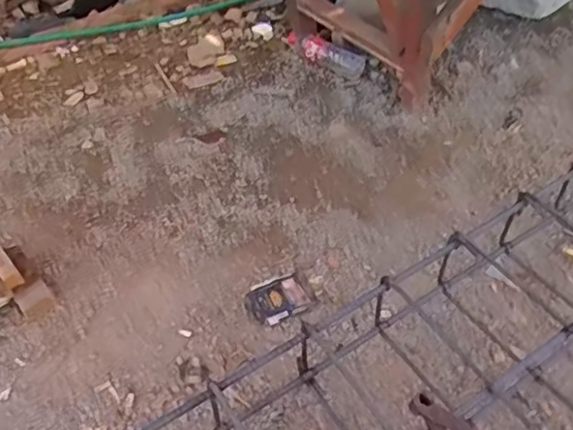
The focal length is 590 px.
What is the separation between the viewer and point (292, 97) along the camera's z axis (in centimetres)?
147.6

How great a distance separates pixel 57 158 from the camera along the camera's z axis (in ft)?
4.53

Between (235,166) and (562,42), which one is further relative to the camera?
(562,42)

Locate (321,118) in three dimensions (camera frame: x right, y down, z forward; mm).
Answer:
(85, -232, 1422)

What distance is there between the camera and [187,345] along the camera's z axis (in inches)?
40.26

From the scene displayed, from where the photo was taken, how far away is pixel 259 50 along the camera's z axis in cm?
168.6

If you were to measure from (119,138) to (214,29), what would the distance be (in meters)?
0.54

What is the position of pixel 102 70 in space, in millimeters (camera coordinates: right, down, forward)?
(-514, -403, 1646)

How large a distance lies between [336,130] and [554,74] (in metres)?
0.61

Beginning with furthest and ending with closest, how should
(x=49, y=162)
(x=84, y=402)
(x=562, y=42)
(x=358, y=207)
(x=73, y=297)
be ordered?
(x=562, y=42) → (x=49, y=162) → (x=358, y=207) → (x=73, y=297) → (x=84, y=402)

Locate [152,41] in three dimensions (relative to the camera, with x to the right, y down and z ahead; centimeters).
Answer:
(-39.5, -51.2, 174.0)

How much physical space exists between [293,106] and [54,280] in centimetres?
69.0

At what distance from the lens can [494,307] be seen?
3.427ft

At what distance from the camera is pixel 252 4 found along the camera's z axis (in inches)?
72.13

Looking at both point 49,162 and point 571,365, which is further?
point 49,162

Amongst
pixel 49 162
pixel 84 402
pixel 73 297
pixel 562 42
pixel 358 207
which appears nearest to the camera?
pixel 84 402

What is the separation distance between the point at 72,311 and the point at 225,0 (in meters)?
1.16

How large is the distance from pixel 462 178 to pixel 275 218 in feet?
1.37

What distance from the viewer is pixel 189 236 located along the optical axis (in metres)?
1.20

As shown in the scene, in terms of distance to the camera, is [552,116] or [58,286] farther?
[552,116]

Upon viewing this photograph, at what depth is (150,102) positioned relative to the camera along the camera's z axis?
151.2 cm

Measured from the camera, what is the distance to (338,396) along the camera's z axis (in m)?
0.93

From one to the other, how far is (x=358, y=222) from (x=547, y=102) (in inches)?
24.05
